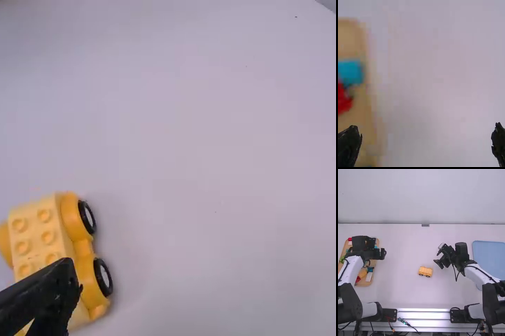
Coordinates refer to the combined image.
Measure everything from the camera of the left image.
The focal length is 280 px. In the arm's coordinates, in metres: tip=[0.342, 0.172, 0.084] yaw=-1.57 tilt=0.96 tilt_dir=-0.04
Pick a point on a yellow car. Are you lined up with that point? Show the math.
Yellow car: at (51, 251)
Going straight down, the gripper lands at: (203, 299)
Gap right in the image ≈ -0.100 m
Gap up in the image ≈ 0.025 m
Image right, in the arm's axes = (cos(yaw), sin(yaw)) = (cos(-1.57), sin(-1.57)) = (0.001, -1.000)
Image up, in the arm's axes = (-sin(yaw), cos(yaw)) = (1.000, 0.001)
Move = gap right × image right + gap up × image up = -0.100 × (0.001, -1.000) + 0.025 × (1.000, 0.001) = (0.025, 0.100) m
New position = tip + move = (0.342, 0.172) + (0.025, 0.100) = (0.367, 0.272) m
Distance to move = √(0.025² + 0.100²) = 0.103 m
Lined up (within 0.02 m)? 0.103 ≥ 0.02, so no
